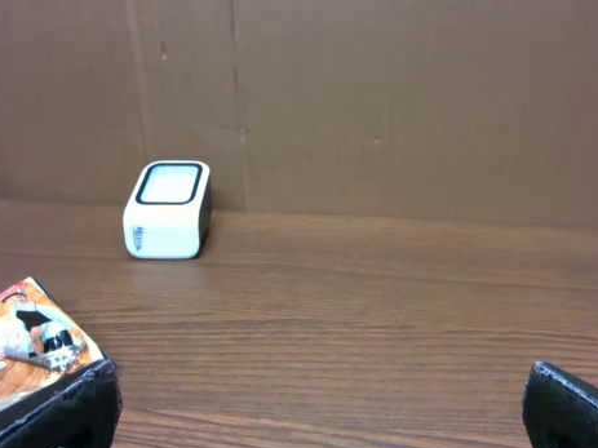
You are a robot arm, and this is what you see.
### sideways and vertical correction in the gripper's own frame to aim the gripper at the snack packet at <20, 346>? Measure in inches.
Shift 8.5 in left and 5.1 in down.

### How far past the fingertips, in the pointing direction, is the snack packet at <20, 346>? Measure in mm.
The snack packet at <20, 346>: 163 mm.

